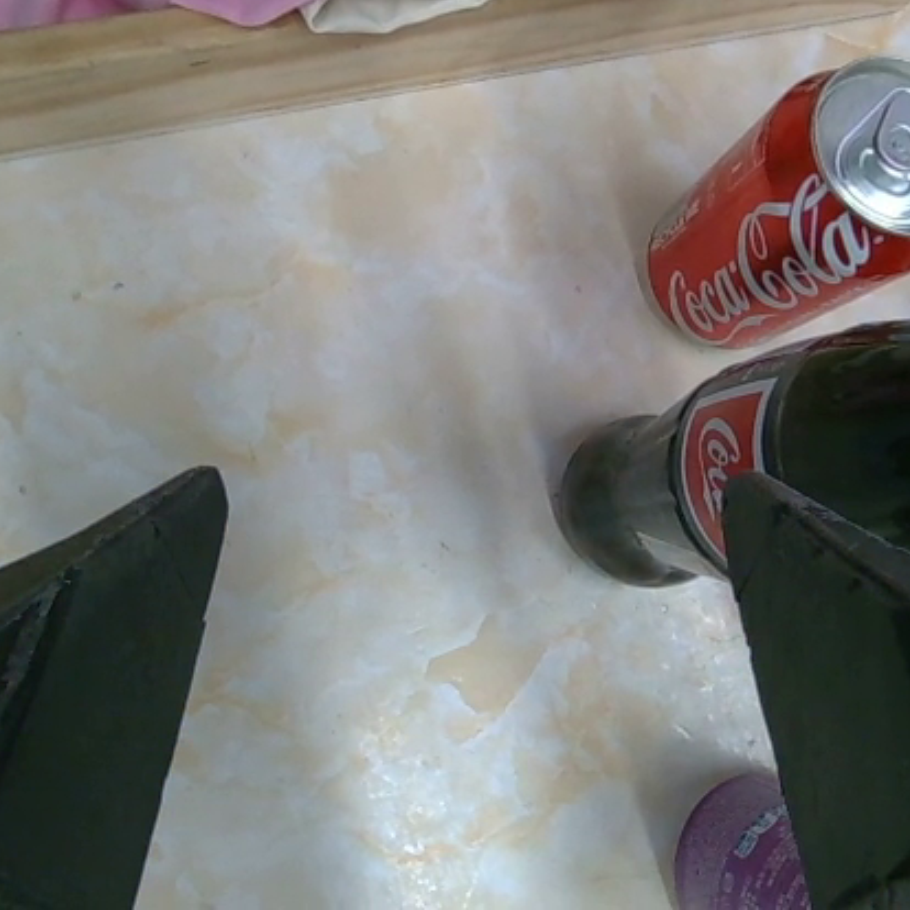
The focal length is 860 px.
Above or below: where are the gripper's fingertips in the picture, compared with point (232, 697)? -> Above
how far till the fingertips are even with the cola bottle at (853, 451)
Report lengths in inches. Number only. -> 0.5
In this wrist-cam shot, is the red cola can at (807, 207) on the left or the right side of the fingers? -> right
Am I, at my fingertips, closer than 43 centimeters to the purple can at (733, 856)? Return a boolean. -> True
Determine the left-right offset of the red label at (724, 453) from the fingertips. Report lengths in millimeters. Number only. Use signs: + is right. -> +56
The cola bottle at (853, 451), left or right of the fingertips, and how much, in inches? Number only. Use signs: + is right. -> +2.8
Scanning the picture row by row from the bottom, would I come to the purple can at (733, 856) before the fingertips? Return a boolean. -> True
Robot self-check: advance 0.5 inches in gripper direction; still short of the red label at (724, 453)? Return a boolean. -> True
